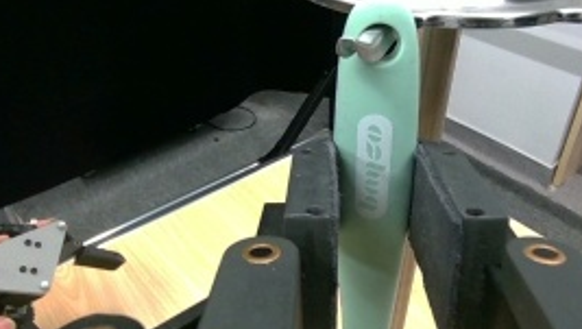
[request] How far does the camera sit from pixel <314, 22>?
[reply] Approx. 192 centimetres
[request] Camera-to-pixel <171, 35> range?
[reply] Approx. 153 centimetres
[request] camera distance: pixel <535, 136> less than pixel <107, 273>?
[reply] No
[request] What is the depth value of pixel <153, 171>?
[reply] Approx. 168 centimetres
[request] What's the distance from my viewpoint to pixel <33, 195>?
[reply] Approx. 149 centimetres
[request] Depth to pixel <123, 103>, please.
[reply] Approx. 154 centimetres
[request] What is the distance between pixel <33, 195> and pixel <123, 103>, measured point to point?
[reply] Approx. 38 centimetres
